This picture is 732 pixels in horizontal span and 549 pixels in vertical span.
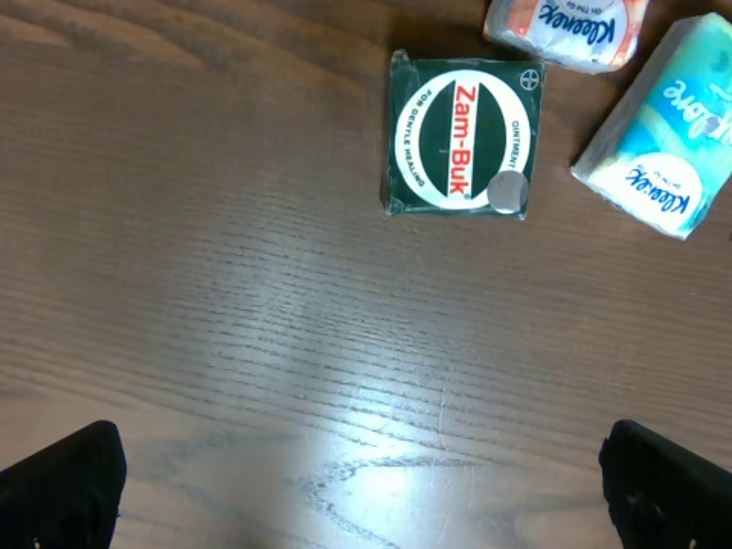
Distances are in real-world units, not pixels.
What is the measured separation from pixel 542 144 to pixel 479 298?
0.254ft

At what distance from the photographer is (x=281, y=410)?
0.265m

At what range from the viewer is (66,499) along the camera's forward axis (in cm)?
8.1

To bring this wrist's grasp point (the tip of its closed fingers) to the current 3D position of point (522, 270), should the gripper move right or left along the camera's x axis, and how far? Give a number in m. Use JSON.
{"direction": "right", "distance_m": 0.078}

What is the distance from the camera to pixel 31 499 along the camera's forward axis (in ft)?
0.239

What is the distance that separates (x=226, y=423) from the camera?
26.8cm

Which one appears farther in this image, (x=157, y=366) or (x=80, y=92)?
(x=157, y=366)

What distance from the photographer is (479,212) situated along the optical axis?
0.209m

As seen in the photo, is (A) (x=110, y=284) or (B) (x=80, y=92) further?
(A) (x=110, y=284)

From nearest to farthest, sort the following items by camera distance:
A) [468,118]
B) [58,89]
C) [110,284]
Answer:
[468,118] < [58,89] < [110,284]

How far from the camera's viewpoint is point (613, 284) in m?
0.243

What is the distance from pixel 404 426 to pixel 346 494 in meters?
0.055

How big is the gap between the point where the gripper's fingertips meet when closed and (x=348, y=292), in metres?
0.154

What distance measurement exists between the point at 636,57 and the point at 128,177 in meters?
0.235

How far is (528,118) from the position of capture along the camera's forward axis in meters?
0.200

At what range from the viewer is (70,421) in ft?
0.885

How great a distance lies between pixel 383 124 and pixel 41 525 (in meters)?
0.192

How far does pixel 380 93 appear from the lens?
0.723ft

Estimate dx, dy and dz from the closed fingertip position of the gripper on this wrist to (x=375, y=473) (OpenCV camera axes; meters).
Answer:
(0.008, 0.077, 0.180)

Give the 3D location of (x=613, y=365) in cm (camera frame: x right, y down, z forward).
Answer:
(12.7, 4.7, 25.5)

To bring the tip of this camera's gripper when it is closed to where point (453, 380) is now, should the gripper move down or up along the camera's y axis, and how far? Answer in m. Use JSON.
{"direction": "down", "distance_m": 0.021}

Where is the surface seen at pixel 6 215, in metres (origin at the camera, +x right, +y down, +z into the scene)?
(-0.177, -0.029, 0.238)

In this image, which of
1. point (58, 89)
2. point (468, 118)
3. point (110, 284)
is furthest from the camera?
point (110, 284)

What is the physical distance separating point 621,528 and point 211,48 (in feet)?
0.736

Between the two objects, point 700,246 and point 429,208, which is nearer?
point 429,208

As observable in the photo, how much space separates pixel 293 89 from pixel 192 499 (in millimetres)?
232

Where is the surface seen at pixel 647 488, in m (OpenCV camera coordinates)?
(0.044, 0.033, 0.077)
